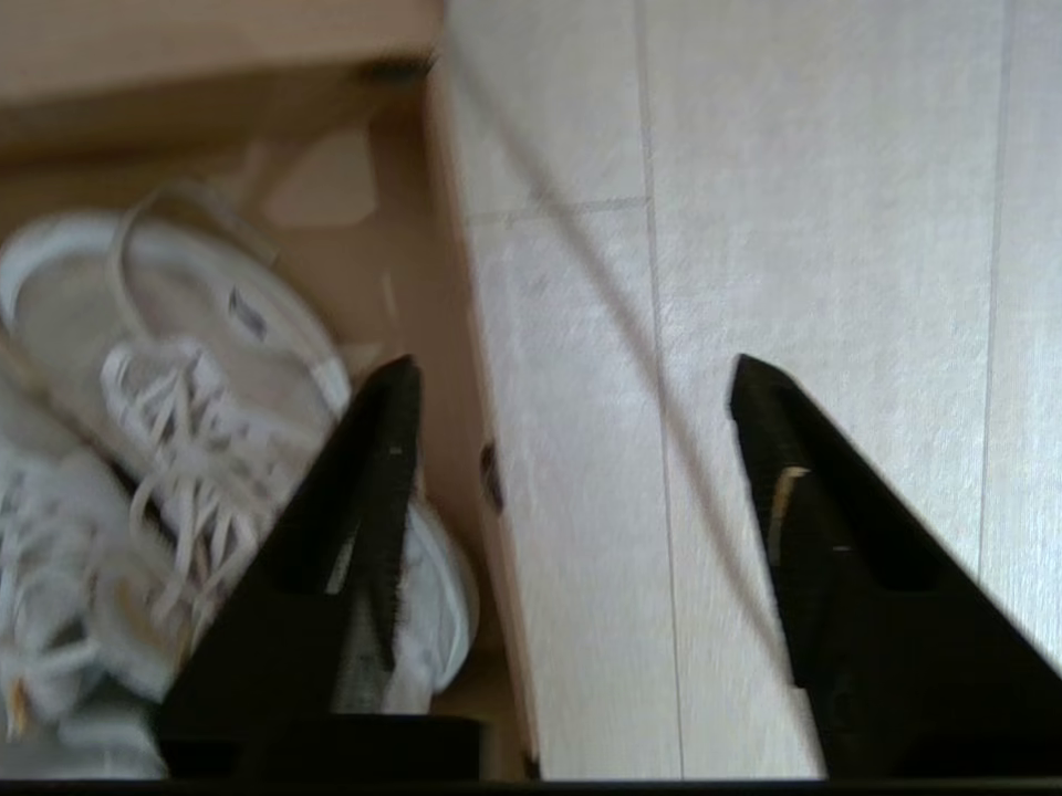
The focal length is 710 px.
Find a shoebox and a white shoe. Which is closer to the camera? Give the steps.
Shoebox: at (10, 112), depth: about 23.8 cm
White shoe: at (183, 352), depth: about 31.5 cm
Compare the depths: 23.8 < 31.5
Closer to the camera: shoebox
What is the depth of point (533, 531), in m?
0.411
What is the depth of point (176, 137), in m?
0.320
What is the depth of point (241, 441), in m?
0.316
